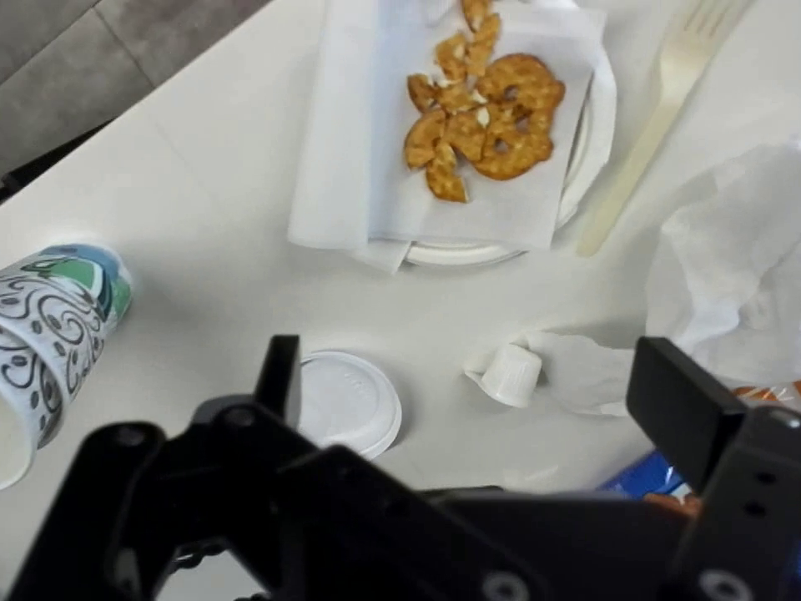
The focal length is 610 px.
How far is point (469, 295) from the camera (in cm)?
37.3
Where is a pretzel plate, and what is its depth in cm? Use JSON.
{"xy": [586, 166], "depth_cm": 31.8}
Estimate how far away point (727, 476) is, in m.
0.09
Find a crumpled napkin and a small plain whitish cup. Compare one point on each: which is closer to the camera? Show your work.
Crumpled napkin: at (753, 243), depth ≈ 30.5 cm
Small plain whitish cup: at (511, 373), depth ≈ 37.6 cm
Depths: 30.5 < 37.6
Closer to the camera: crumpled napkin
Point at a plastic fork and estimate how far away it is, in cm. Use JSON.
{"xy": [658, 117], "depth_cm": 31.1}
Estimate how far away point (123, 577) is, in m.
0.08
